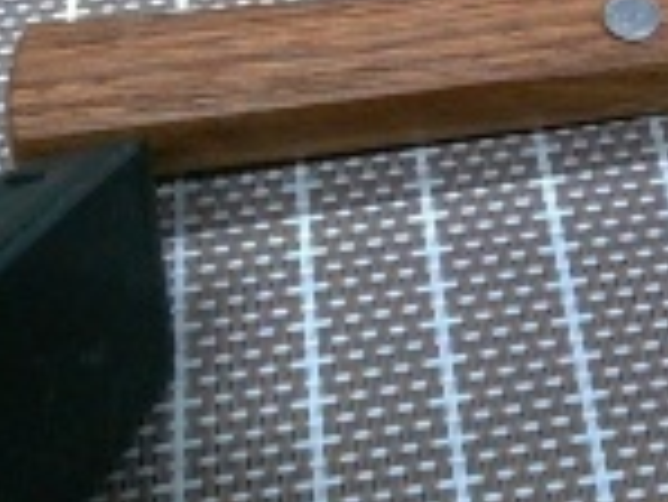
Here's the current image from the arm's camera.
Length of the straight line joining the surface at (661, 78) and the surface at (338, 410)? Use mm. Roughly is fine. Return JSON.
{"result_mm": 46}
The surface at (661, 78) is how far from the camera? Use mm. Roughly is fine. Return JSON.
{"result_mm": 94}
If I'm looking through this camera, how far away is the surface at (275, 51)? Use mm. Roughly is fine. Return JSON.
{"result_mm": 98}
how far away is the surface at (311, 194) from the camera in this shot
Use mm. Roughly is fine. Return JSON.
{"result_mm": 105}
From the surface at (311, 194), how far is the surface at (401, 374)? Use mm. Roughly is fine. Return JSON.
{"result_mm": 22}
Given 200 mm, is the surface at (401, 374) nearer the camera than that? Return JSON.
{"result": true}
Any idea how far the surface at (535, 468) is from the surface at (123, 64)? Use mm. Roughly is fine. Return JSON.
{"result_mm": 55}
